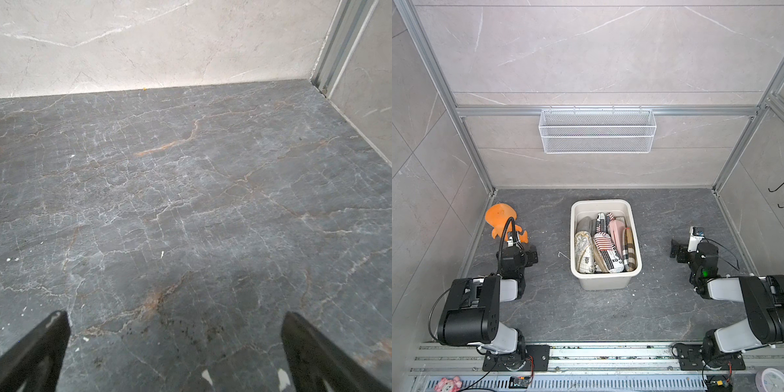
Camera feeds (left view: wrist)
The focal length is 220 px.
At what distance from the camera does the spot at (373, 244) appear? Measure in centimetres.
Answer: Roughly 20.3 cm from the viewpoint.
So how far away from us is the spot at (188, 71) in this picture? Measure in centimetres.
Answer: It's 39.4 cm away.
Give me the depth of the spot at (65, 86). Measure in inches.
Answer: Its depth is about 15.0 in.
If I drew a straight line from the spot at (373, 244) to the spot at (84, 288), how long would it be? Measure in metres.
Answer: About 0.246 m apart.
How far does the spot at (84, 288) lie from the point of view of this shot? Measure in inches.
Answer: It's 6.6 in away.
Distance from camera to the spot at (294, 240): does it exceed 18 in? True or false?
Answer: false
